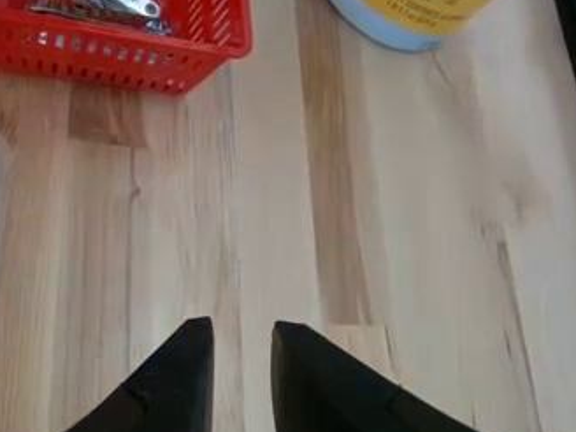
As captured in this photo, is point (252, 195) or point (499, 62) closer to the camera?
point (252, 195)

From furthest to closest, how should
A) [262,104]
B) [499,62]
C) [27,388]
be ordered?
[499,62] → [262,104] → [27,388]

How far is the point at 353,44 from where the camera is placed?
1.224 feet

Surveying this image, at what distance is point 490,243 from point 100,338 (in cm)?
23.9

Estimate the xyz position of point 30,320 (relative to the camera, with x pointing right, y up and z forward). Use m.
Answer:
(-0.110, -0.045, 0.229)

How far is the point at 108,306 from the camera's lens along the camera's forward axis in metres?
0.247

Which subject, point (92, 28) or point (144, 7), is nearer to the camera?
point (92, 28)

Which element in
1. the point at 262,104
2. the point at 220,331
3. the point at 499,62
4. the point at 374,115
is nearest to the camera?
the point at 220,331

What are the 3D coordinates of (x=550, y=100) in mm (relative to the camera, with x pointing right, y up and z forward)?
(179, 79, 437)

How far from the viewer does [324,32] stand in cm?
36.5

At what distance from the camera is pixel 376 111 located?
0.361 metres

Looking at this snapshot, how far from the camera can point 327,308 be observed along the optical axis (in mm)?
298

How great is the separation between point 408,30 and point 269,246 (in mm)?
170

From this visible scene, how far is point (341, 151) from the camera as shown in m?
0.339

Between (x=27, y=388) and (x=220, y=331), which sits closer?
(x=27, y=388)

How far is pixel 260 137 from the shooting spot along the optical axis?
1.039 feet

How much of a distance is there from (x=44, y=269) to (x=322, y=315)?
139 millimetres

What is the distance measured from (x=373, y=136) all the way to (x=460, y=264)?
9.0 centimetres

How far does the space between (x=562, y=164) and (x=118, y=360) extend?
32.6cm

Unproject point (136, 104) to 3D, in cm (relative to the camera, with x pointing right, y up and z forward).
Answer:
(-7.8, 5.8, 28.9)

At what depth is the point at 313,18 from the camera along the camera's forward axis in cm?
36.6

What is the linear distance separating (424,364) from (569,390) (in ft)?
0.323

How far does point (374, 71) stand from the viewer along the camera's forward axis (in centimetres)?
37.3
